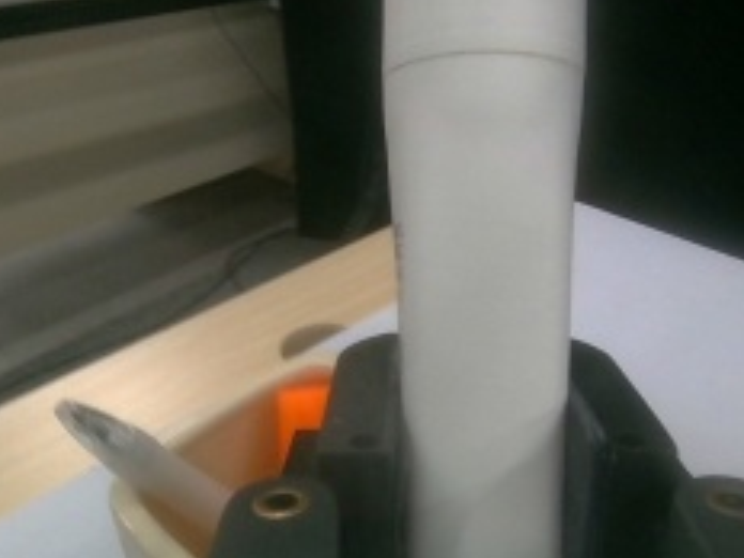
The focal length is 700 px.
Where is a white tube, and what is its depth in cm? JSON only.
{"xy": [482, 287], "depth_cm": 8.5}
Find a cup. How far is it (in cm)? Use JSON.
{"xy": [203, 479], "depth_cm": 17.0}
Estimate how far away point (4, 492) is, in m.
0.332
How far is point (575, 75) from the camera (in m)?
0.084
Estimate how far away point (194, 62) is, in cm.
158.8
